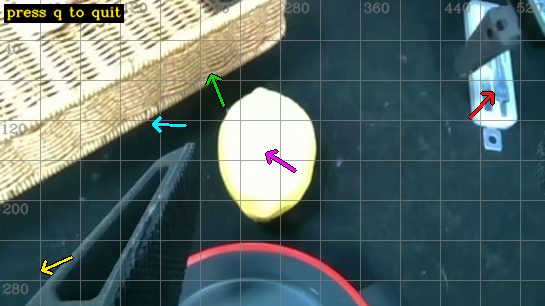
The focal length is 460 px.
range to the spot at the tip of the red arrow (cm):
37.1
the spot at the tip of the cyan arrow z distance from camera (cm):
34.3
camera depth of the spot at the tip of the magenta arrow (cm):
28.4
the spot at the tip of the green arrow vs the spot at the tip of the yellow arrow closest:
spot at the tip of the yellow arrow
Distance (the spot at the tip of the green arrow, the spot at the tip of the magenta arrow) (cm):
9.7
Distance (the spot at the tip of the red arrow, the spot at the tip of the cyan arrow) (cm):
27.6
